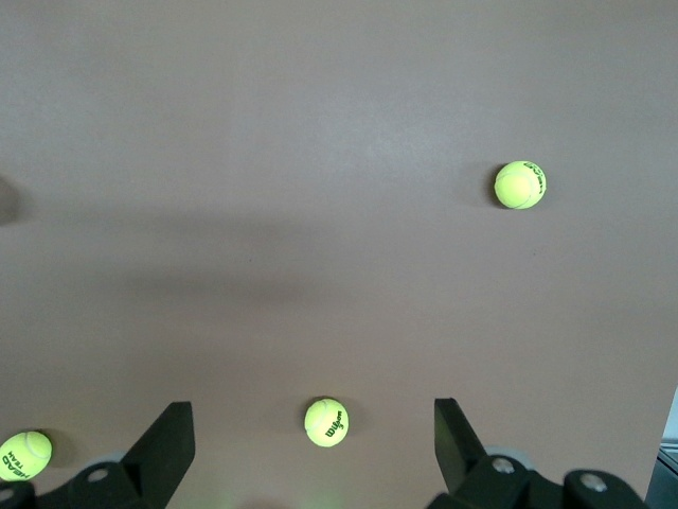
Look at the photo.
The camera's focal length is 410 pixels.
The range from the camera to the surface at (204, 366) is 641 millimeters.
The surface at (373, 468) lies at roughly 694 millimeters from the camera.
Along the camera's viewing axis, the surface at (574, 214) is 622 millimeters out.
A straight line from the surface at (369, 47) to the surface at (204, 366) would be 530 millimeters long.
